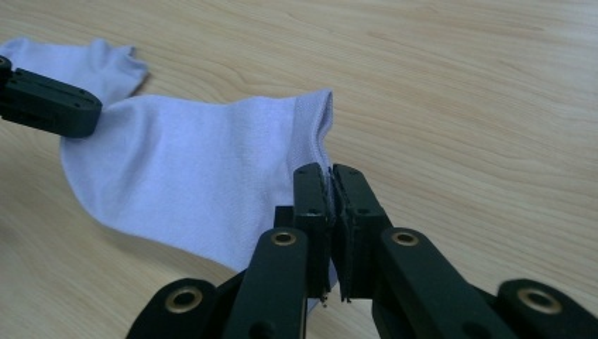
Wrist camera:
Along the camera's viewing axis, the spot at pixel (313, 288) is 7.5 cm out.
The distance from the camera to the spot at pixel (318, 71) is 27.0 cm.
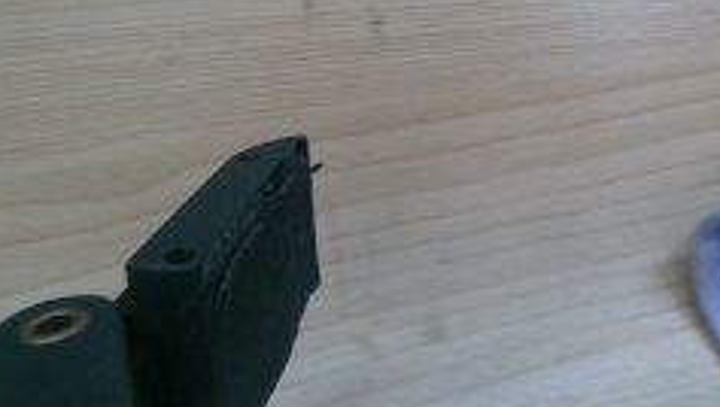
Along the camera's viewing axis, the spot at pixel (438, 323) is 16.1 cm out.
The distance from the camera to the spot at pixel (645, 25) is 20.3 cm.
